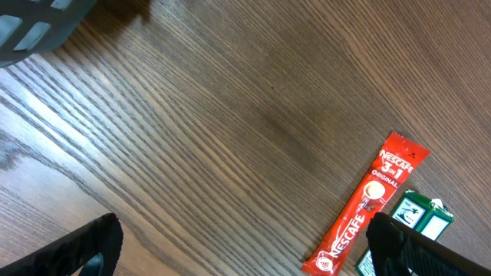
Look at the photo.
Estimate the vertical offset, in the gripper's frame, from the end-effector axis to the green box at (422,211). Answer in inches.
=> 3.0 down
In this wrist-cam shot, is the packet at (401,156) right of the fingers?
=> yes
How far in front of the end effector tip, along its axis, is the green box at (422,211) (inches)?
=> 3.6
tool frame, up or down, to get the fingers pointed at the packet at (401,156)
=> down
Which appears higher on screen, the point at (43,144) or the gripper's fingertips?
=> the point at (43,144)
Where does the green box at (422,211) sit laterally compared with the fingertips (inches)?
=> 5.9 to the right
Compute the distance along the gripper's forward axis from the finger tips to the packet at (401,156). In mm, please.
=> 117
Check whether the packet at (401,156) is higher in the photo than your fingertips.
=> yes
